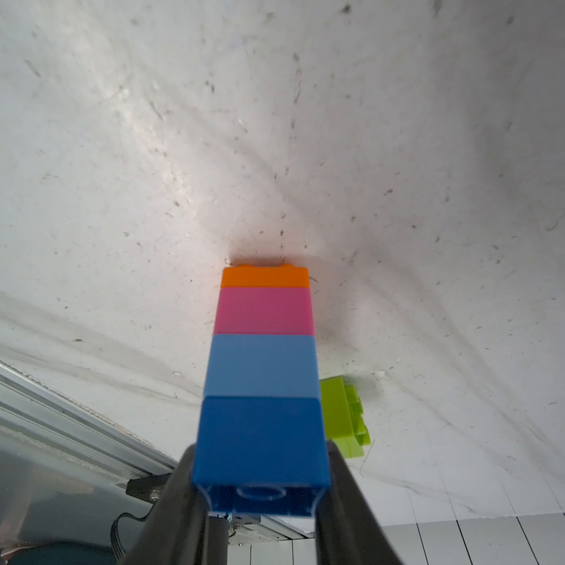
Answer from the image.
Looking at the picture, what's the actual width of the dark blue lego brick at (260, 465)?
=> The dark blue lego brick at (260, 465): about 3 centimetres.
